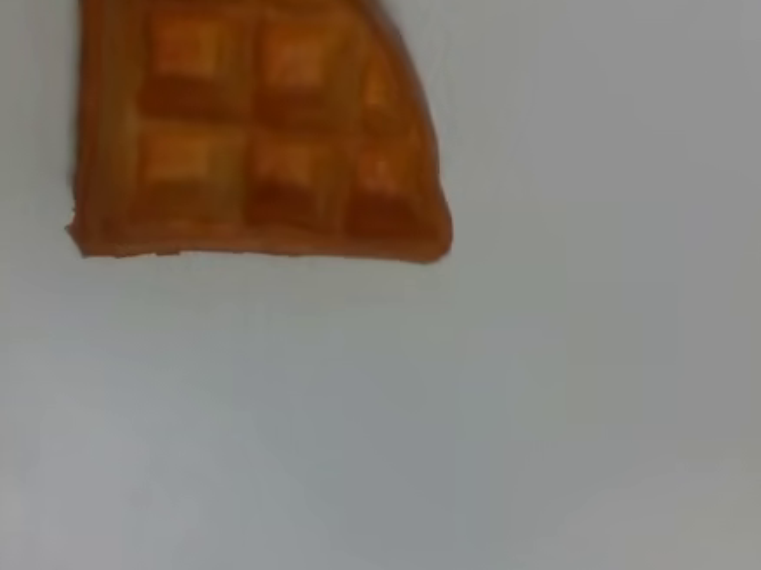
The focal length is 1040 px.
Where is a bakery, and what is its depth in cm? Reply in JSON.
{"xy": [254, 87], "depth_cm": 20.5}
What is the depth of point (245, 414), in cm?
26.0
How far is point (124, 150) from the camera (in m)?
0.205
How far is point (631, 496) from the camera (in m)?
0.295
